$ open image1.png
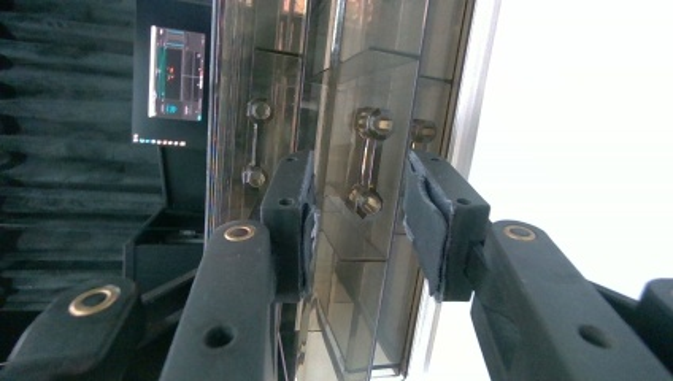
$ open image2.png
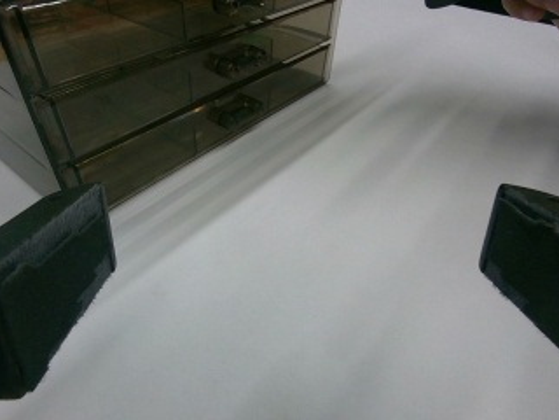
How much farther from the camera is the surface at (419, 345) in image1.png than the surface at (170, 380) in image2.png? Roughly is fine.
4 cm
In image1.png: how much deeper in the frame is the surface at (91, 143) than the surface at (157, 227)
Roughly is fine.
25 cm
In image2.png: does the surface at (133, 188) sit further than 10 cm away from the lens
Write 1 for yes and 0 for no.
1
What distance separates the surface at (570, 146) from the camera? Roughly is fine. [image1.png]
10 cm
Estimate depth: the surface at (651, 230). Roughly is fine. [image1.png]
8 cm
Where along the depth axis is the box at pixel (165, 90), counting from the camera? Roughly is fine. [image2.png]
19 cm
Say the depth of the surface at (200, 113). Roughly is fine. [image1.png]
149 cm
